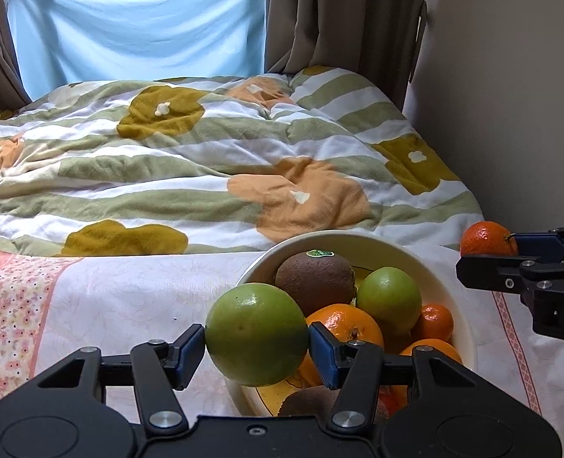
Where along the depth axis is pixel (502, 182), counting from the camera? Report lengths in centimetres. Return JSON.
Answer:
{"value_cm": 75.6}
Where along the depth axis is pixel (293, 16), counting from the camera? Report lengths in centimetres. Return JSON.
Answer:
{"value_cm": 90.8}
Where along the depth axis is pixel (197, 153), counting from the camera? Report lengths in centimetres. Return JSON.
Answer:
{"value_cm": 68.9}
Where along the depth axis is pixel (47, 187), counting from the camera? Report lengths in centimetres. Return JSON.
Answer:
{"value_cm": 58.0}
